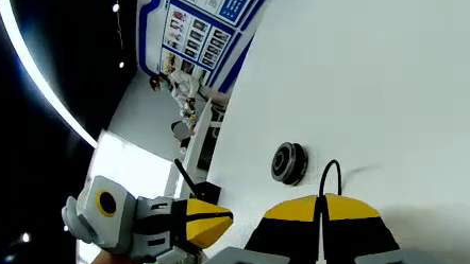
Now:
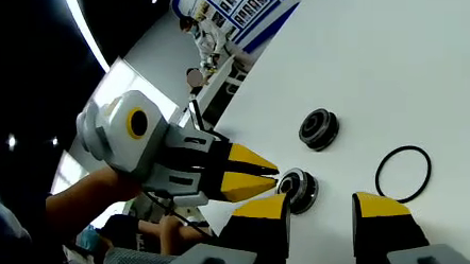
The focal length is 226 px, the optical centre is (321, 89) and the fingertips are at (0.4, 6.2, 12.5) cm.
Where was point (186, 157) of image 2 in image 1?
[155, 222]
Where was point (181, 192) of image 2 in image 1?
[159, 251]
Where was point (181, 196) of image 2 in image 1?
[161, 255]
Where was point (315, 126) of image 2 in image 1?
[283, 162]
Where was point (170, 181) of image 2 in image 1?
[149, 245]
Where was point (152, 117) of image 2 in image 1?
[118, 195]
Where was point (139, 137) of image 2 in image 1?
[112, 215]
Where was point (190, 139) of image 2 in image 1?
[155, 206]
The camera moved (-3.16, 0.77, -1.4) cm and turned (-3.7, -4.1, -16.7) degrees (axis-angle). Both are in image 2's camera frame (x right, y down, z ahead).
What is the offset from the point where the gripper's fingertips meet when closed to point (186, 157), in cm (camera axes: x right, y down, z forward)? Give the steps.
Match in image 1: (155, 222)
Lens distortion: too large to triangulate
Depth ≈ 18.9 cm
Right of the camera ≈ -13.4 cm
Down from the camera ≈ 6.8 cm
Offset = (right, down, depth) − fingertips = (-13.4, 6.8, 18.9) − (0.4, 6.2, 12.5) = (-13.8, 0.6, 6.4) cm
Between the fingers? no
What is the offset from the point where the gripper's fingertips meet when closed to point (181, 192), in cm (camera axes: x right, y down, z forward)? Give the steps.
Match in image 1: (159, 251)
Lens distortion: too large to triangulate
Depth ≈ 15.4 cm
Right of the camera ≈ -12.2 cm
Down from the camera ≈ 9.0 cm
Offset = (right, down, depth) − fingertips = (-12.2, 9.0, 15.4) − (0.4, 6.2, 12.5) = (-12.6, 2.8, 2.9) cm
Between the fingers? no
